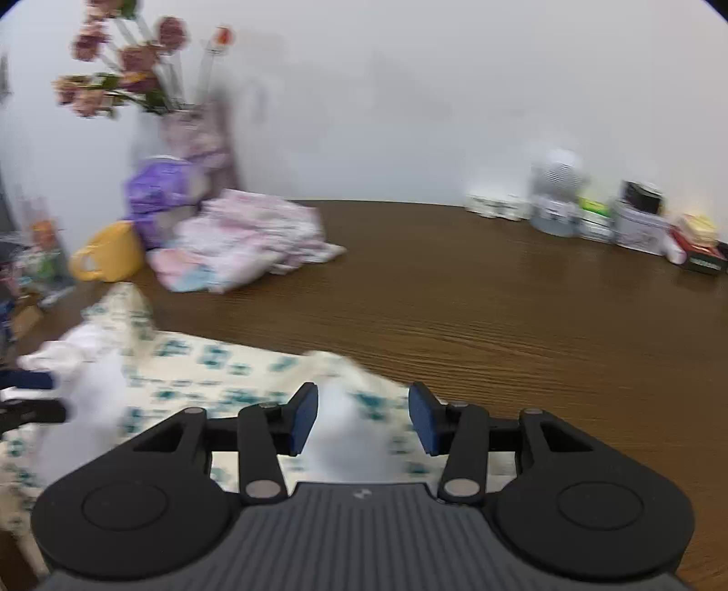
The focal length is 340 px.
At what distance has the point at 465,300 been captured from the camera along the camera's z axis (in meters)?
0.36

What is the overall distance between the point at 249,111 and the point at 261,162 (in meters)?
0.12

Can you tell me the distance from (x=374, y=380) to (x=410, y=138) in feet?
1.50

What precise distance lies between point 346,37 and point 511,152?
34.5 centimetres

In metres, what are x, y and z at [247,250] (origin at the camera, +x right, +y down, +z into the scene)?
(-0.145, -0.071, 0.404)

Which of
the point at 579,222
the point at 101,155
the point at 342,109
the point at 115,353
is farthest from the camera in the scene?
the point at 101,155

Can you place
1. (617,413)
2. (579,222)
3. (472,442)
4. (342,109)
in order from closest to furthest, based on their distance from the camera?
1. (472,442)
2. (617,413)
3. (579,222)
4. (342,109)

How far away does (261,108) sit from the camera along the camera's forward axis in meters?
0.58

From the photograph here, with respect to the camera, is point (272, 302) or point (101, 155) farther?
point (101, 155)

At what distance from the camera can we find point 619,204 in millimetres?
412

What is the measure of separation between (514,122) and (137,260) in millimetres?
687

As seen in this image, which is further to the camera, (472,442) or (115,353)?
(115,353)

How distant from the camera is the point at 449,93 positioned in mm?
465

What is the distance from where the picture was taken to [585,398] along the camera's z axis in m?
0.24

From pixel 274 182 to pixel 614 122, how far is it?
2.205 feet

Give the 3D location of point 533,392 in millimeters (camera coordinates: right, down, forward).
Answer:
(142, 71, 252)

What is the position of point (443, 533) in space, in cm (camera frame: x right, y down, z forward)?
(1.3, 3.6, 4.5)

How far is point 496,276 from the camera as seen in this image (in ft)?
1.27

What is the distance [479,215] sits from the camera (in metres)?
0.52

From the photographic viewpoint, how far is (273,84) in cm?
53.9

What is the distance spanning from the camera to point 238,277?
0.40m

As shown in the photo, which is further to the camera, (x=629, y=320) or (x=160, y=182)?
(x=160, y=182)

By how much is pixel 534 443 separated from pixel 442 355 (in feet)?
0.75
